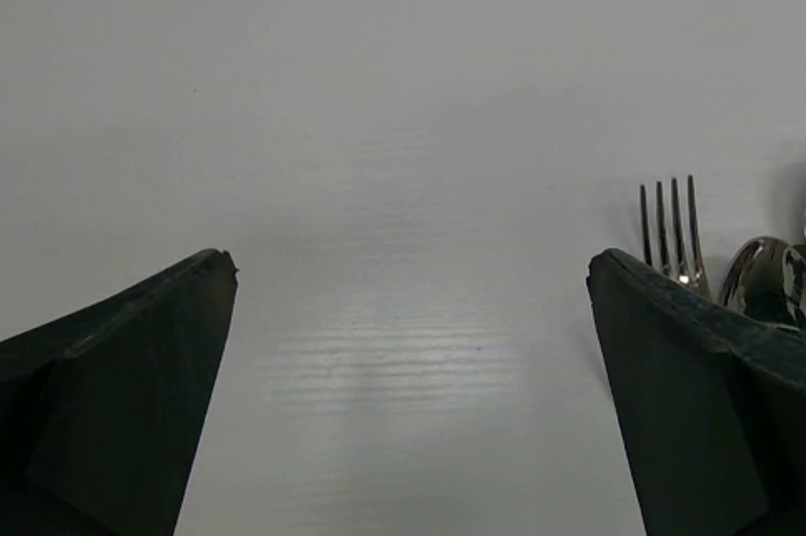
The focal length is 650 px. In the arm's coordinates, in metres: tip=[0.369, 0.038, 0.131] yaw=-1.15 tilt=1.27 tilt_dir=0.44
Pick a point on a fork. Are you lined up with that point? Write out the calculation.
Fork: at (695, 268)
Going straight down, the gripper lands at: (437, 342)
Offset right in the picture: about 0.104 m
Offset up in the picture: about 0.028 m
Picture right, in the arm's axes = (cos(yaw), sin(yaw)) = (cos(-1.15), sin(-1.15)) = (0.408, -0.913)
Picture up, in the arm's axes = (-sin(yaw), cos(yaw)) = (0.913, 0.408)
Move = offset right * picture right + offset up * picture up = 0.104 * (0.408, -0.913) + 0.028 * (0.913, 0.408) = (0.068, -0.084) m
Goal = tip + move = (0.369, 0.038) + (0.068, -0.084) = (0.437, -0.046) m
Length of the move = sqrt(0.068^2 + (-0.084)^2) = 0.108 m
Lined up (within 0.02 m)? 0.108 >= 0.02, so no
